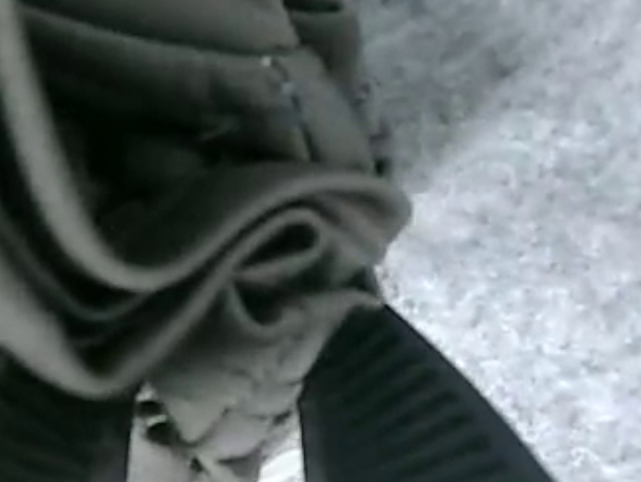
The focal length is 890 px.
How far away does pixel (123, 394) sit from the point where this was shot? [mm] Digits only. 105
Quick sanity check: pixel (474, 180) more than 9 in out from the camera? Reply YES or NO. NO
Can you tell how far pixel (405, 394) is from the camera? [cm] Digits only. 10.2
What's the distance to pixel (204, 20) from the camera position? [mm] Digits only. 95
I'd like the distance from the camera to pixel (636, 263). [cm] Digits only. 12.5
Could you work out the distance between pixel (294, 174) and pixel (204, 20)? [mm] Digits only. 20
